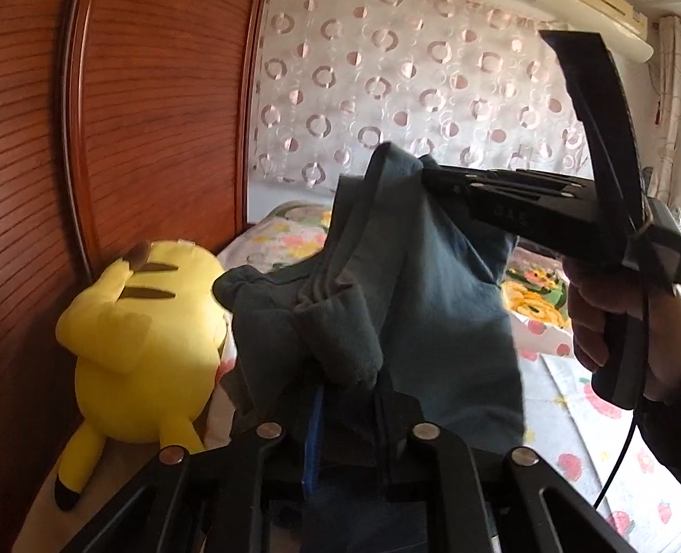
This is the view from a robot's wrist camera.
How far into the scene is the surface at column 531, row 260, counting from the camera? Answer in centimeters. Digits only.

125.9

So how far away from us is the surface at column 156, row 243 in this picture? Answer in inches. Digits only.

21.4

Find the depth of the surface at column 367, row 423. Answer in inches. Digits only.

4.1

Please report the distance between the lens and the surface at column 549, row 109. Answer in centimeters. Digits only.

148.5

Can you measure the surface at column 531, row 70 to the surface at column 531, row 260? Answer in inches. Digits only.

48.2

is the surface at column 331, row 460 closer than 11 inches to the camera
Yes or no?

yes

